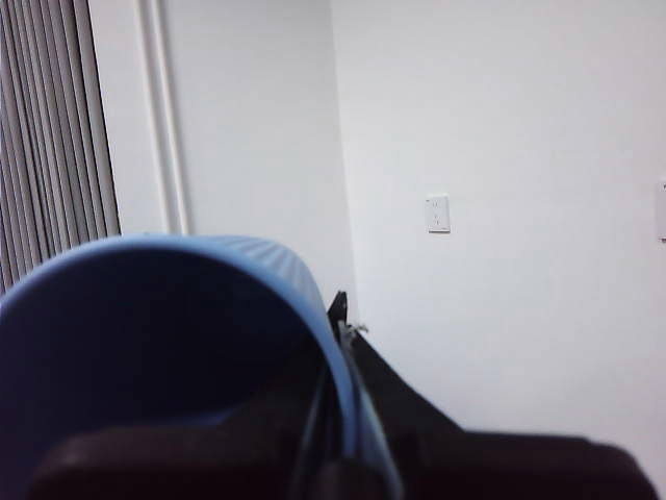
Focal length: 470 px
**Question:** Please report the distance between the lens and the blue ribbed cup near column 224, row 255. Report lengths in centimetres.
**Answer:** That's 9.8 centimetres.

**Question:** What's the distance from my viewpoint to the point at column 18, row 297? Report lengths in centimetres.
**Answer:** 11.2 centimetres or so.

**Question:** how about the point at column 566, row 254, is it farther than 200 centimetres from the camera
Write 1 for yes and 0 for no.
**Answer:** 0

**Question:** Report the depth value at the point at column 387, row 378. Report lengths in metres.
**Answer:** About 0.100 metres.

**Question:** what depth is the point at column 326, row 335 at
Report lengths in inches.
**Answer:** It's roughly 3.8 inches from the lens.

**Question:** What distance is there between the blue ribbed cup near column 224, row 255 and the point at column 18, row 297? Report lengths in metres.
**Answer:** About 0.056 metres, straight-line.

